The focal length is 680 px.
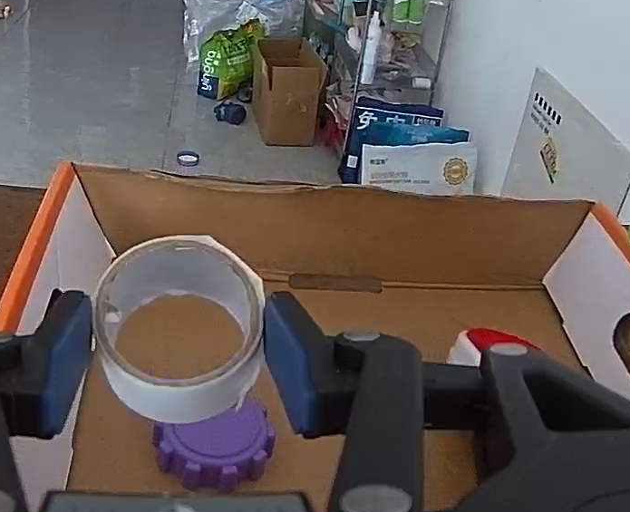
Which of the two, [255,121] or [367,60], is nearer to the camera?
[367,60]

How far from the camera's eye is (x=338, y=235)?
399 mm

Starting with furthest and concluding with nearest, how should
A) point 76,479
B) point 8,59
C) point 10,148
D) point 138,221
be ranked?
1. point 8,59
2. point 10,148
3. point 138,221
4. point 76,479

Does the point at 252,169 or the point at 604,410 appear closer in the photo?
the point at 604,410

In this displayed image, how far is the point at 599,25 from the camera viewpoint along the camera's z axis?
1155 millimetres

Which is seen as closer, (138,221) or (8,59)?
(138,221)

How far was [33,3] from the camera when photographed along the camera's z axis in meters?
3.089

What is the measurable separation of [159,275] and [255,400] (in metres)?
0.155

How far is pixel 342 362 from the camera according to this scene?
110 mm

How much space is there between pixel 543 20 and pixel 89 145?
140.4 centimetres

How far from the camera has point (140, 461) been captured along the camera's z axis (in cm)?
29.0

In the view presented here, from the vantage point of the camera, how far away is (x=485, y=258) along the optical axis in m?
0.423

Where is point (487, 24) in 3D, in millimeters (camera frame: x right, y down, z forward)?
(461, -571, 1641)

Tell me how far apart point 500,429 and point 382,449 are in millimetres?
20

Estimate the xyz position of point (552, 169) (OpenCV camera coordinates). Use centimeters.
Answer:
(48.5, -15.6, 131.0)

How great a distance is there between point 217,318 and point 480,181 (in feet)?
4.568

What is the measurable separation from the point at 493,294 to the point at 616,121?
84.7 cm

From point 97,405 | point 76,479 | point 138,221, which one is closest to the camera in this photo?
point 76,479

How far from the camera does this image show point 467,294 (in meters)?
0.430

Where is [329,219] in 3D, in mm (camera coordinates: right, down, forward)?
(8, -21, 391)

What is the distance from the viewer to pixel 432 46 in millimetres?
1891

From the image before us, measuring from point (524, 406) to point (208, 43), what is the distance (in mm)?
2405

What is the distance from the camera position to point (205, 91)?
2.410 meters
